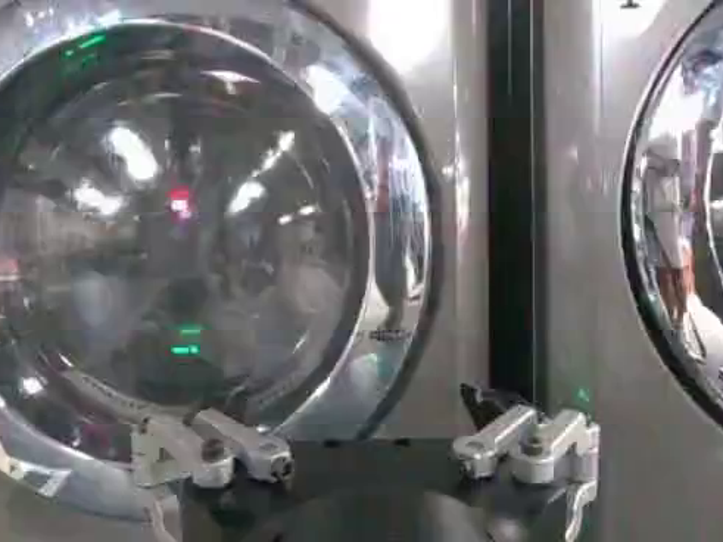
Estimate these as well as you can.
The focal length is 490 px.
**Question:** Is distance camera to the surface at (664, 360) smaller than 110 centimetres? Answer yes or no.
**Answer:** Yes.

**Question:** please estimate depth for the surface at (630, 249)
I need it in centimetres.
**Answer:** 56.6 centimetres.

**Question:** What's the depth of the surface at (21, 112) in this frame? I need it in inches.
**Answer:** 19.6 inches.

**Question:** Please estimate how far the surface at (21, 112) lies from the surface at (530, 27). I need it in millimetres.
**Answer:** 566 millimetres.

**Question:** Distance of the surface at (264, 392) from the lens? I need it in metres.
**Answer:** 0.557 metres.

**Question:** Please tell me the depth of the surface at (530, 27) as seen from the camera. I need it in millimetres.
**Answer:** 563 millimetres.

